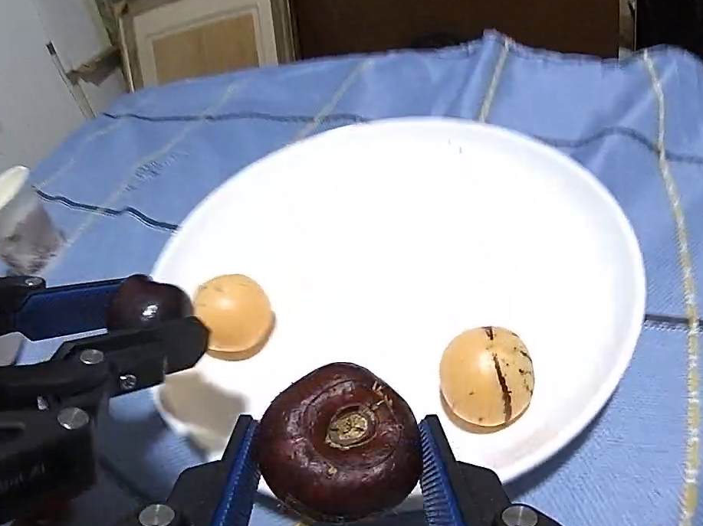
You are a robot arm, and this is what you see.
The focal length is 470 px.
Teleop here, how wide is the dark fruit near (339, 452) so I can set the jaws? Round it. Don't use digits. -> Four centimetres.
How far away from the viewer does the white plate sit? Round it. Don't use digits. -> Twenty-eight centimetres.
